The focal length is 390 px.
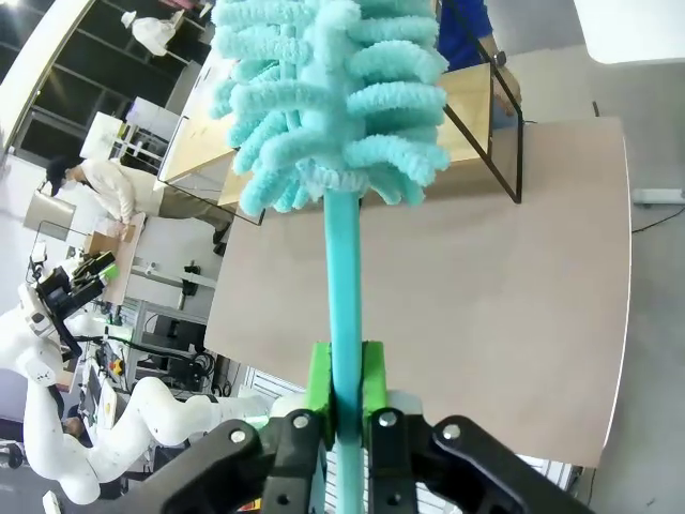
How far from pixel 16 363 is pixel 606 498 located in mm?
1822

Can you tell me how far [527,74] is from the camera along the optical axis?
169.3cm

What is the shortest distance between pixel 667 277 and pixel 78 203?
720.9cm

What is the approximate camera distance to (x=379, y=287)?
32.16 inches

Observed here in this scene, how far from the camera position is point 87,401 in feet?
8.116

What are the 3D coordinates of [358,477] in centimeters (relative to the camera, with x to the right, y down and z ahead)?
(0.6, 7.9, 12.9)

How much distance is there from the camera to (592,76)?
4.710 feet

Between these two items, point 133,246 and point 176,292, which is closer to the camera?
point 133,246

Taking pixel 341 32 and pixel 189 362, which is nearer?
pixel 341 32

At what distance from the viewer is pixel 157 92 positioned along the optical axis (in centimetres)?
612.7

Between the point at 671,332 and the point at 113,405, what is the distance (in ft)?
9.429

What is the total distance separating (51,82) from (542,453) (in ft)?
25.546

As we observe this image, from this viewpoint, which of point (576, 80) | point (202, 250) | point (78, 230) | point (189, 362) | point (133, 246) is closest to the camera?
point (576, 80)

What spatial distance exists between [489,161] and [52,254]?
22.586 ft

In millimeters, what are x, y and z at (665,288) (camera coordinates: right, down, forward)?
(1203, 91, 1081)

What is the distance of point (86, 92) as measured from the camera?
5.340 meters

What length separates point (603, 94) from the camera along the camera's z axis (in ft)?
4.543

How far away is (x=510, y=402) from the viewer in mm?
566

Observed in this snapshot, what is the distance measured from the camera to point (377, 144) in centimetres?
9.4

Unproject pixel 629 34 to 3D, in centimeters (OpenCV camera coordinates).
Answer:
(60.3, -48.2, 54.2)

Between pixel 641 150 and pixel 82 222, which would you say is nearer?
pixel 641 150

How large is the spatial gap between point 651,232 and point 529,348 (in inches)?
43.88

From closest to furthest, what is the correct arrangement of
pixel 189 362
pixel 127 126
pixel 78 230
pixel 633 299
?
pixel 633 299
pixel 189 362
pixel 127 126
pixel 78 230
